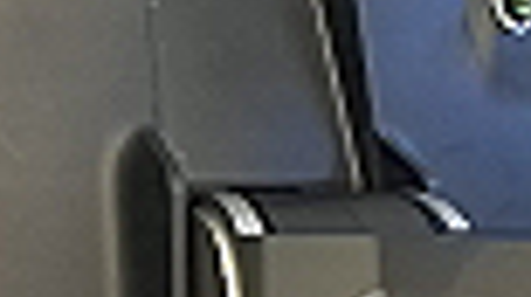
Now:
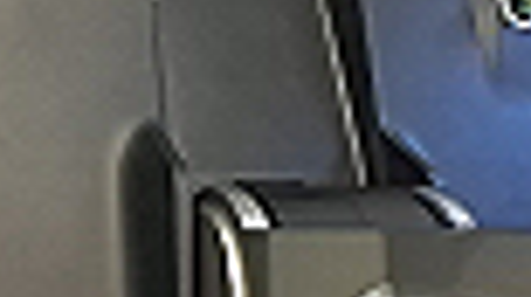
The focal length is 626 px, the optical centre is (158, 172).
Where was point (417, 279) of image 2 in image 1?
[410, 286]
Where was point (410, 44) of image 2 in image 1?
[404, 48]
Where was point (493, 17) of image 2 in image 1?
[486, 19]
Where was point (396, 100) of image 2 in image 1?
[390, 102]
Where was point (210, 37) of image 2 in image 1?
[204, 42]
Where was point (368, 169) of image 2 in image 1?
[363, 172]
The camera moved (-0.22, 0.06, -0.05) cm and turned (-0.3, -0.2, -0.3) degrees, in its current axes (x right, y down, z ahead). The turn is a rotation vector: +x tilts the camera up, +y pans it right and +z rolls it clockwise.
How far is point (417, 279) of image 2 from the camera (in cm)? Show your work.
Match in image 1: (410, 286)
Lens distortion: small
Corrected for the turn = (410, 286) rotated by (0.3, 0.2, 0.3) degrees = (412, 284)
Parallax in x = 412 − 417 = -5 px, too small to triangulate
Depth by eye ≈ 26.8 cm
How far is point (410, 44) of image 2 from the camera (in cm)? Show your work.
Match in image 1: (404, 48)
Lens distortion: small
Corrected for the turn = (404, 48) rotated by (0.3, 0.2, 0.3) degrees = (407, 46)
Parallax in x = 407 − 410 = -3 px, too small to triangulate
Depth by eye ≈ 55.8 cm
